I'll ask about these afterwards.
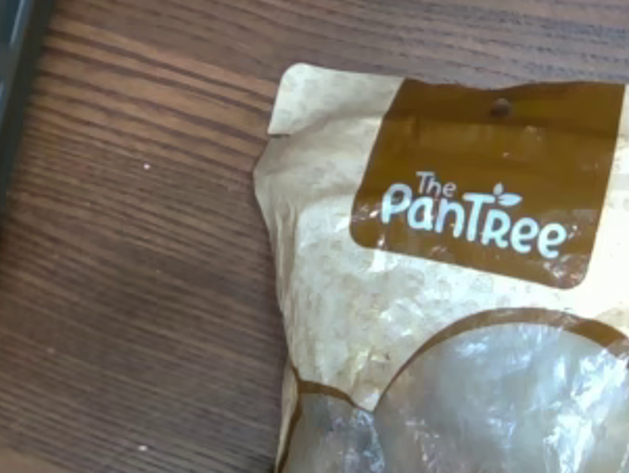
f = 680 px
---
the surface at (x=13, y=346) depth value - 0.253m
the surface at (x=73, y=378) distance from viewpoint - 0.253m
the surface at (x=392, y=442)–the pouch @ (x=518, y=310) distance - 0.053m
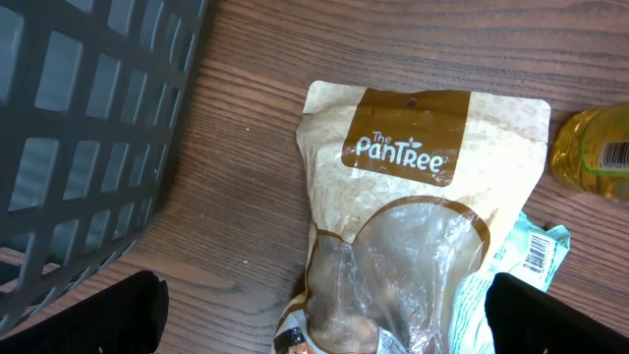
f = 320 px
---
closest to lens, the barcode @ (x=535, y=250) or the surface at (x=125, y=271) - the barcode @ (x=535, y=250)
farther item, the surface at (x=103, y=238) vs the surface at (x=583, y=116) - the surface at (x=583, y=116)
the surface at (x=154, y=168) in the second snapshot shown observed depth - 0.201m
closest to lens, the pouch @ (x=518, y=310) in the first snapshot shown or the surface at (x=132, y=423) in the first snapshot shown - the pouch @ (x=518, y=310) in the first snapshot shown
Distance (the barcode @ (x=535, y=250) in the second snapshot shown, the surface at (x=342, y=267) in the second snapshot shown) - 0.134m
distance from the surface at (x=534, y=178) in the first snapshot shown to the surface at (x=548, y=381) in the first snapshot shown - 0.058m
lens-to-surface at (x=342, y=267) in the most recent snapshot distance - 0.200m
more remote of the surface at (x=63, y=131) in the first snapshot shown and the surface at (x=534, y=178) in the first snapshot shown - the surface at (x=63, y=131) in the first snapshot shown
